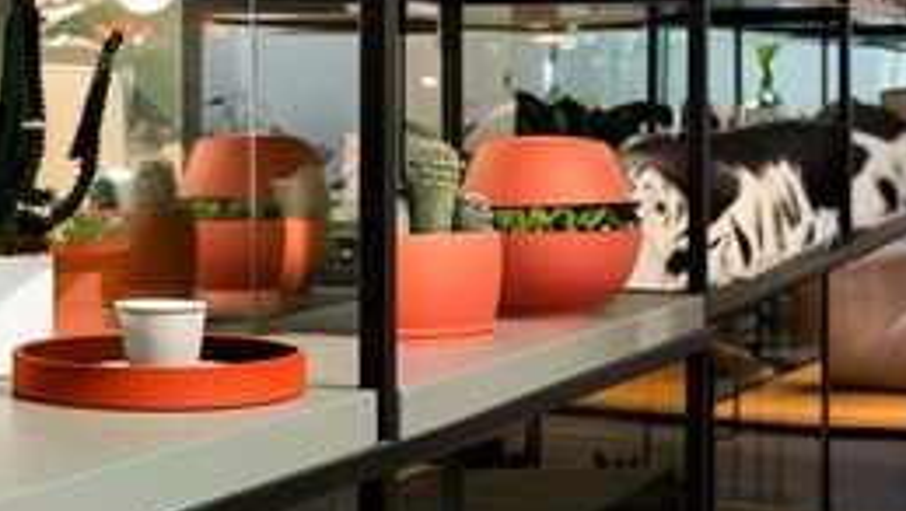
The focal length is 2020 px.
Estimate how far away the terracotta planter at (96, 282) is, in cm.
168.1
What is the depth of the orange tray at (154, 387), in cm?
137.1
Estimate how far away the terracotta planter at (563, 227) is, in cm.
222.3
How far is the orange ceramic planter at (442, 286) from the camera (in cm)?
189.2
